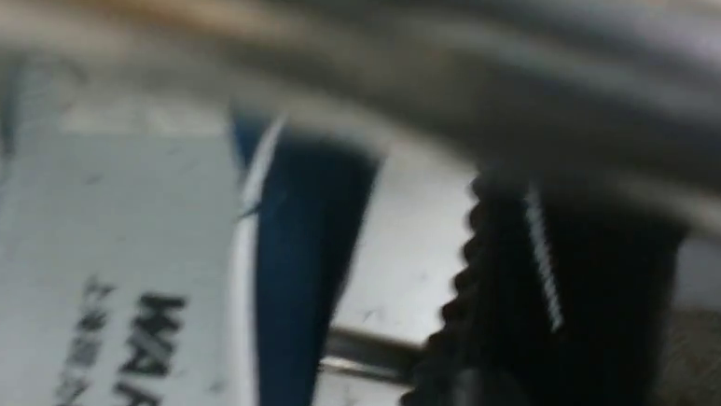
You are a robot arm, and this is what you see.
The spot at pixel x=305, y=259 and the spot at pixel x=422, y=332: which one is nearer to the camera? the spot at pixel x=305, y=259
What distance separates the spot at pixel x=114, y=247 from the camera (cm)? approximately 14.4 centimeters
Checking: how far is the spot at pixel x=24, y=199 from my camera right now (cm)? approximately 14.3 centimeters
